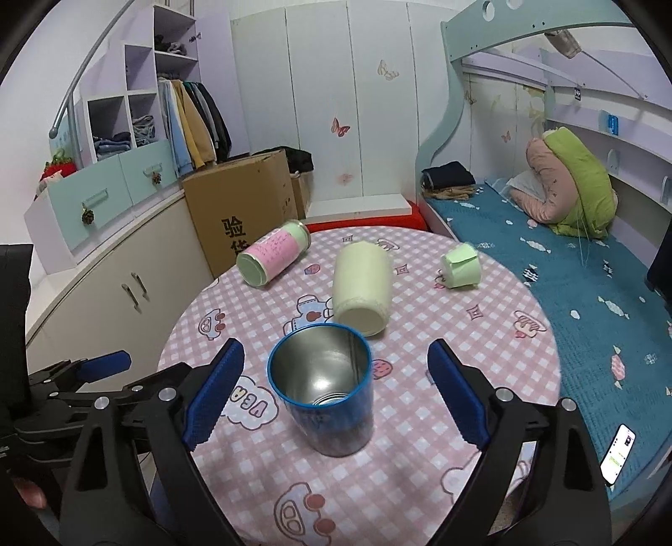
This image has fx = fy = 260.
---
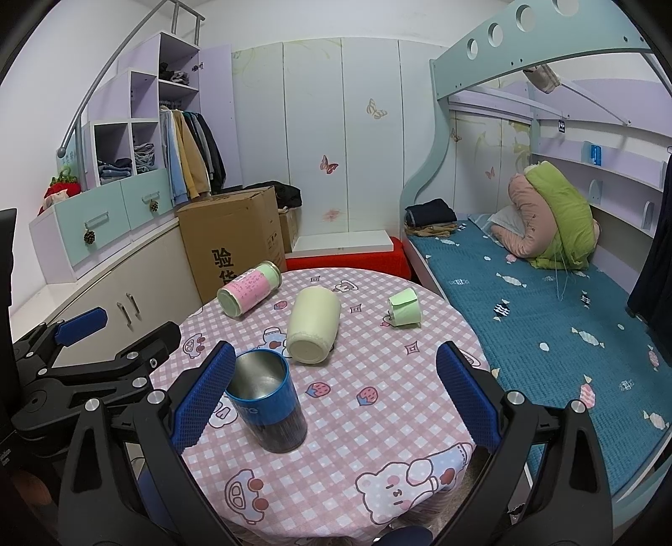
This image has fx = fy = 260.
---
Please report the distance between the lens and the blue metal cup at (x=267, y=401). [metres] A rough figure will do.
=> ~0.19 m
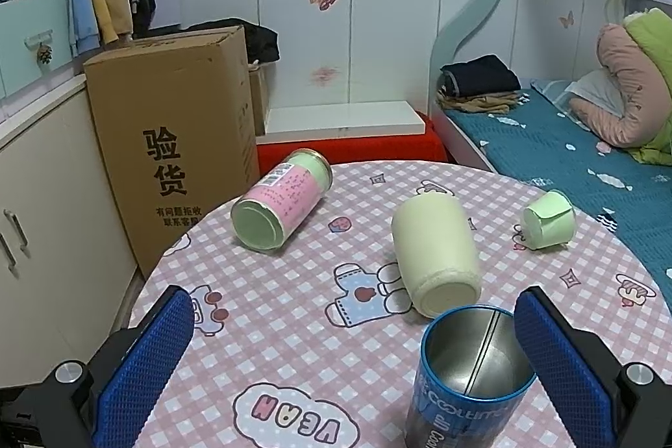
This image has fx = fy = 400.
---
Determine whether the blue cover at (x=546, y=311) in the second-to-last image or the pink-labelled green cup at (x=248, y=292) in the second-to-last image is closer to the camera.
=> the pink-labelled green cup
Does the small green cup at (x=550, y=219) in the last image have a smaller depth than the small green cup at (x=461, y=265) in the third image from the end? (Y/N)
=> N
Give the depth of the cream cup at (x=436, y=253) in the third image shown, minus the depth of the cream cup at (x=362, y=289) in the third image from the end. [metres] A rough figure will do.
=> 0.05 m
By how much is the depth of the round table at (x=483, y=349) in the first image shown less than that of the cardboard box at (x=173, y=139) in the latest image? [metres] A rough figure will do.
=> 0.81 m
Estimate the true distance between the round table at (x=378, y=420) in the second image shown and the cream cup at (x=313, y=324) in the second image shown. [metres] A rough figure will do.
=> ~0.16 m
